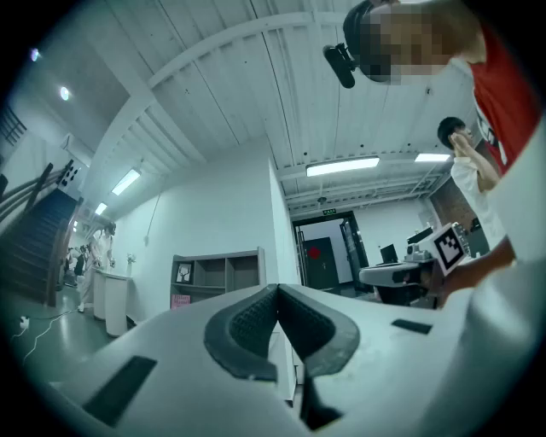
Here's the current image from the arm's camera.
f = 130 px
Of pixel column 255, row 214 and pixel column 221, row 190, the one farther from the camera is pixel column 221, row 190.
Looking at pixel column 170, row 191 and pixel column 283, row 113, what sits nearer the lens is pixel column 283, row 113.
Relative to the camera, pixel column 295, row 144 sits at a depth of 1.83 meters.
